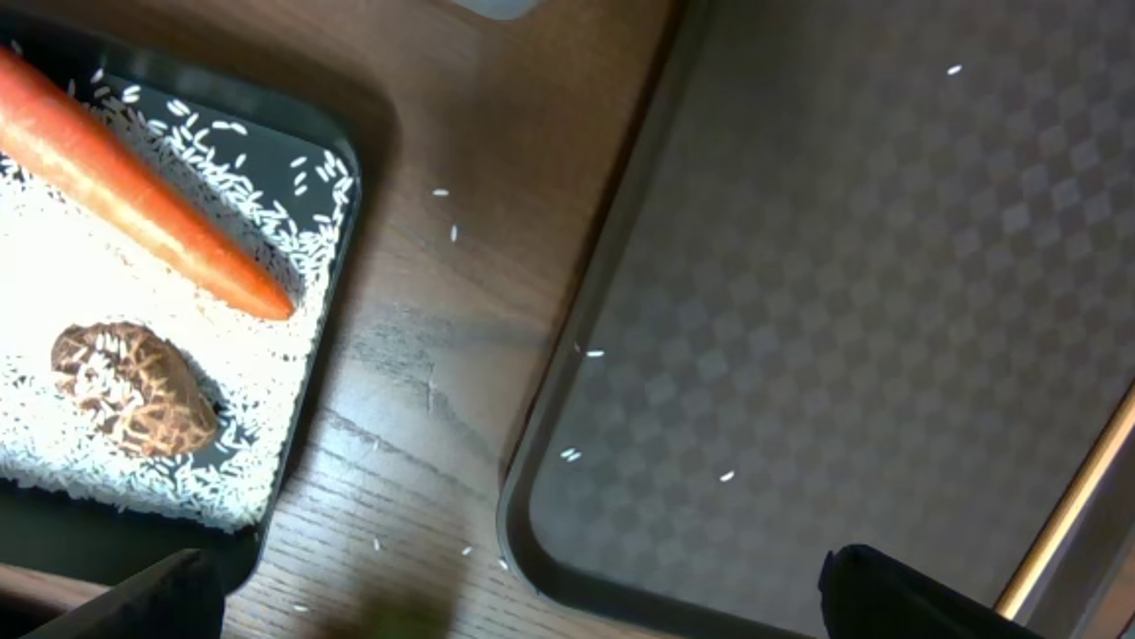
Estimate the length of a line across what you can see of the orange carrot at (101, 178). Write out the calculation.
True span ≈ 2.5 cm
Opposite edges: (84, 205), (123, 146)
Apparent span = √((123 − 84)² + (205 − 146)²) = 71 px
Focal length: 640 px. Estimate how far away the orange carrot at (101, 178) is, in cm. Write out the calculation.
Distance from the camera = focal length × true span / apparent span = 640 × 2.5 / 71 = 22.5 cm
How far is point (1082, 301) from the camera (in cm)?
29.4
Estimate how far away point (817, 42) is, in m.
0.26
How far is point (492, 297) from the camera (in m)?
0.27
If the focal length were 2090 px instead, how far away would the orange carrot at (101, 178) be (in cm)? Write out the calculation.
Distance from the camera = focal length × true span / apparent span = 2090 × 2.5 / 71 = 73.6 cm
